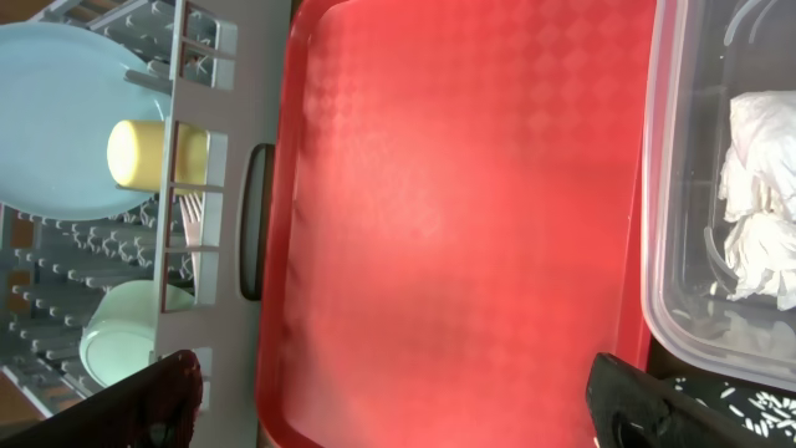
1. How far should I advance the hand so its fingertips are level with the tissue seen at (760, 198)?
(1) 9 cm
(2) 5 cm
1
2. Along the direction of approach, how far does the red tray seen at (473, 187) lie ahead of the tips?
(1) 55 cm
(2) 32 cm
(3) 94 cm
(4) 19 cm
4
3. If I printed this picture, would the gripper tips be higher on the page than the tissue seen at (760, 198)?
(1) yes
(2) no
2
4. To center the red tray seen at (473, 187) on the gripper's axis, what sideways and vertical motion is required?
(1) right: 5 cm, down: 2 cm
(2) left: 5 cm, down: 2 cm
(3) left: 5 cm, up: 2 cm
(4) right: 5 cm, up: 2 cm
1
